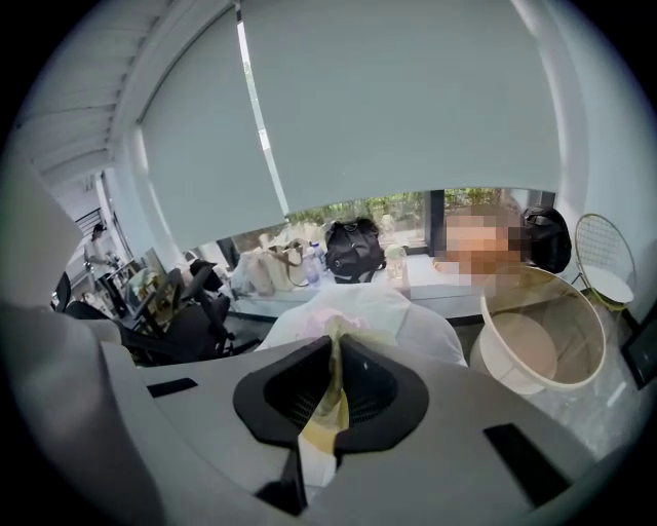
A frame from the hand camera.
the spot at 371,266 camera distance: 827 mm
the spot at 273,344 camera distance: 631 mm
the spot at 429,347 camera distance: 453 mm
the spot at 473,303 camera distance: 690 mm
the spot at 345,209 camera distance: 1103 mm
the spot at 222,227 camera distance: 1030 mm
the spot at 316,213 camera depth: 1237 mm
